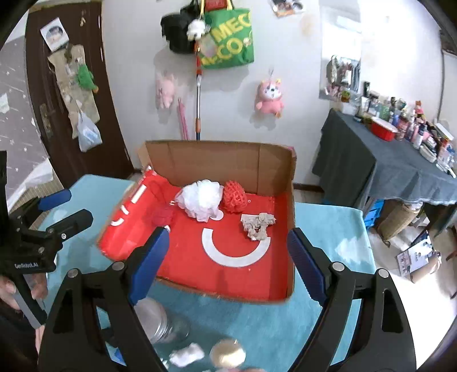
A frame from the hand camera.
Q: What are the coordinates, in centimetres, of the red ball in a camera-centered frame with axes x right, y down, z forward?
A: (1.4, 2.6, 35.7)
